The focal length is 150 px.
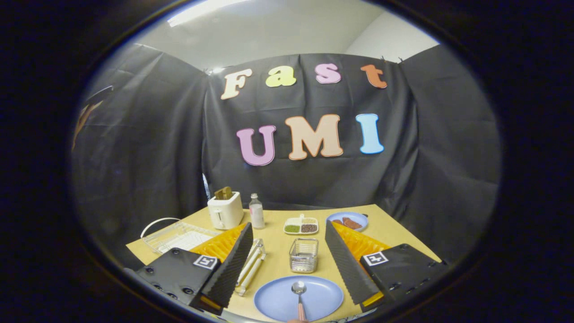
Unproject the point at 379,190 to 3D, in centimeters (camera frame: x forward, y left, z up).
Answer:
(80.2, -57.2, -17.1)

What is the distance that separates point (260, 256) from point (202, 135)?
3.645ft

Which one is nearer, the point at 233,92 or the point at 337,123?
the point at 337,123

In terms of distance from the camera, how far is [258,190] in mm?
1024

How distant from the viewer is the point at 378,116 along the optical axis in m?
0.802

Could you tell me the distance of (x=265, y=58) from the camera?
3.110 feet

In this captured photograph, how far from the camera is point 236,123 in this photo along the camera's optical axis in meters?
1.033

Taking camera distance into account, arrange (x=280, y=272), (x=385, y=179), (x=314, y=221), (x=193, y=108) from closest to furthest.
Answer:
(x=280, y=272) → (x=314, y=221) → (x=385, y=179) → (x=193, y=108)

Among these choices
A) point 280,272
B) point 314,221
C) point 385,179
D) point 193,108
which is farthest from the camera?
point 193,108

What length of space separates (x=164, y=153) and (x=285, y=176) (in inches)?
35.40

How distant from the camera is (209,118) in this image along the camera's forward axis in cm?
102.9

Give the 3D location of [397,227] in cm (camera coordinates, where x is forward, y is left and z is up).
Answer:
(46.1, -47.5, -30.1)

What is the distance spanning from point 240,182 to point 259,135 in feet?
1.388

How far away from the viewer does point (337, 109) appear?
86.9cm

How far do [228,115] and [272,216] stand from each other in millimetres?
929

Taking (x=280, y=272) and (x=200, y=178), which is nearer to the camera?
(x=280, y=272)

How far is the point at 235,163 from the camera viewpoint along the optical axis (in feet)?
3.426

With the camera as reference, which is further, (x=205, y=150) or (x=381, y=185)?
(x=205, y=150)

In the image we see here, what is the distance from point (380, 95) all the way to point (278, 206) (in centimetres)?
118.6

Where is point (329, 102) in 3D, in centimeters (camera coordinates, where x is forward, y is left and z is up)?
(87.9, -27.0, 50.0)

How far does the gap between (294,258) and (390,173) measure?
0.815m

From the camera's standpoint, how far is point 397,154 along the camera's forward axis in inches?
30.03

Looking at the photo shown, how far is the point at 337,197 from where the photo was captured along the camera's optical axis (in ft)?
2.897
